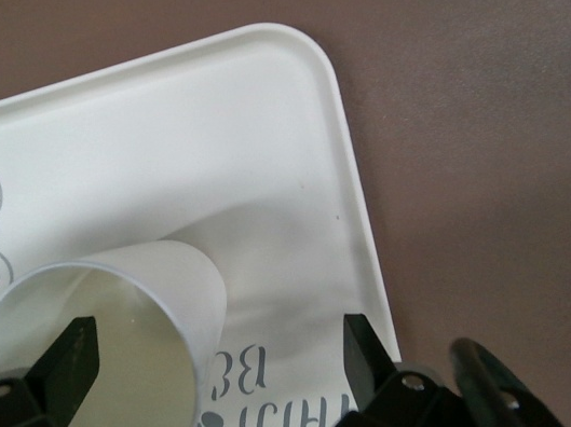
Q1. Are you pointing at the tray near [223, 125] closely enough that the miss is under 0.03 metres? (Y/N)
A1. N

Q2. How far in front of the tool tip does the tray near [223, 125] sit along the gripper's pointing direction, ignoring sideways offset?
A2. 0.046 metres

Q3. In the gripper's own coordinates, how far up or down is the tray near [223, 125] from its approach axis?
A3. up by 0.076 metres

